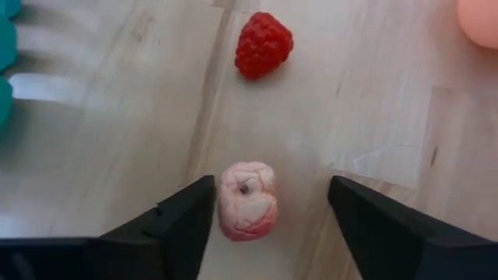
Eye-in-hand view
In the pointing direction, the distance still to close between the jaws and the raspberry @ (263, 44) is 19 mm.
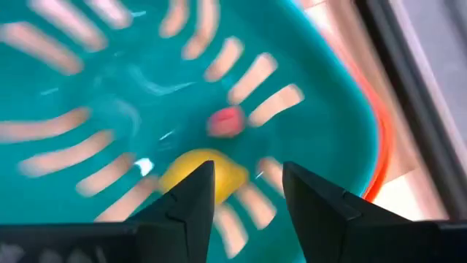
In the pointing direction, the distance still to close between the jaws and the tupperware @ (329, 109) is 33 mm.
